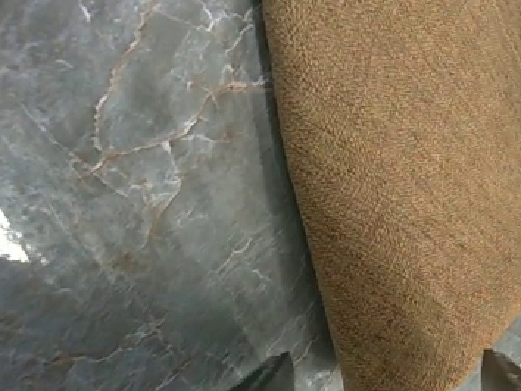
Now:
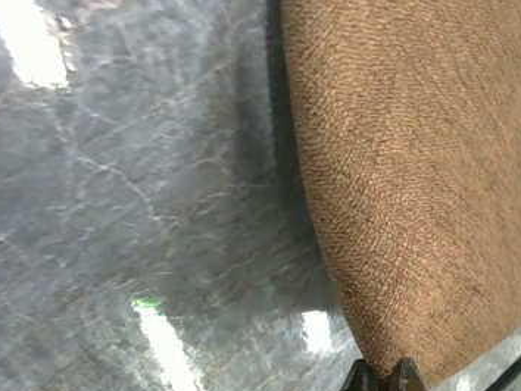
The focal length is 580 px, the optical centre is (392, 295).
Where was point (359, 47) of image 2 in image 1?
moved
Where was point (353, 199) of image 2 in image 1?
moved
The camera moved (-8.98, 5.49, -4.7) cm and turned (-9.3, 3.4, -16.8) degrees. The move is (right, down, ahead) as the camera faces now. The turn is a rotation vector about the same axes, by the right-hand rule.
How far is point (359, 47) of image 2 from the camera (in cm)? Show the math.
Match in image 1: it moved, so can't triangulate
Depth by eye: about 12.8 cm
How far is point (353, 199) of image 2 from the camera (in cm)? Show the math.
Match in image 1: it moved, so can't triangulate
Depth by eye: about 13.9 cm
